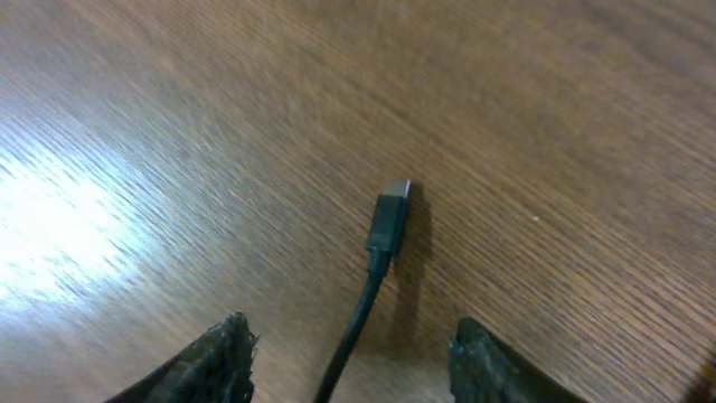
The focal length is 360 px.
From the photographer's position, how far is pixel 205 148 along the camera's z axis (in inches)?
5.21

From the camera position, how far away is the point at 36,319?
12.9 centimetres

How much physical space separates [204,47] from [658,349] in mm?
182

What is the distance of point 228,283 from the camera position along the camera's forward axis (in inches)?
4.84

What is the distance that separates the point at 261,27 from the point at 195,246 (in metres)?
0.085

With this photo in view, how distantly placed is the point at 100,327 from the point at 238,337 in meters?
0.074

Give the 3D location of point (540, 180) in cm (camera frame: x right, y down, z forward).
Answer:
(6.0, -0.6, 11.7)

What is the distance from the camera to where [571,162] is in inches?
4.58

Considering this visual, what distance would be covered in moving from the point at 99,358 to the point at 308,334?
7.4 centimetres

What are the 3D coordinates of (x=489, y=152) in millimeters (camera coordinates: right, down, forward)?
(45, -16, 120)

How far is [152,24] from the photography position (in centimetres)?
14.4

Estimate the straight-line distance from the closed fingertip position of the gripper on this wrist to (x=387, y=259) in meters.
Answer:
0.028

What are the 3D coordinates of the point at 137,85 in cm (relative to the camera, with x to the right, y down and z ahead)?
(-8.5, -4.5, 14.0)

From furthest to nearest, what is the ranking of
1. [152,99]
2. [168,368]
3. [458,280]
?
1. [152,99]
2. [458,280]
3. [168,368]

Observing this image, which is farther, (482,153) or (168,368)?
(482,153)

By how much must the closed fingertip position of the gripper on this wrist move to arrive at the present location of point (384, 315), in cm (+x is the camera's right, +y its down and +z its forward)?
(1.0, 0.2, 2.1)

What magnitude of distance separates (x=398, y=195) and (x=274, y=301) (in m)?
0.054

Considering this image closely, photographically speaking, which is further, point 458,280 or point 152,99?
point 152,99

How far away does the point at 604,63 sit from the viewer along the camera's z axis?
12.1 cm

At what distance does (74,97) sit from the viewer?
0.468 feet

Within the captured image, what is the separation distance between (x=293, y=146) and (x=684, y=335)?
5.25 inches

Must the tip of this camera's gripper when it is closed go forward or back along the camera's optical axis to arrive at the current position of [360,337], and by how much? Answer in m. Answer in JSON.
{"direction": "forward", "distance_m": 0.020}

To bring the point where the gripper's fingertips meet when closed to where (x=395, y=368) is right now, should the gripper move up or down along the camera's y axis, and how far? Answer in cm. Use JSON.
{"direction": "down", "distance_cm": 1.7}

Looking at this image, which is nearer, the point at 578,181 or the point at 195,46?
the point at 578,181

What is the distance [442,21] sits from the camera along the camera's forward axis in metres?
0.130

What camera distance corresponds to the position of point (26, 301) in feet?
0.428

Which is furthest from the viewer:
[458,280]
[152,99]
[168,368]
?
[152,99]
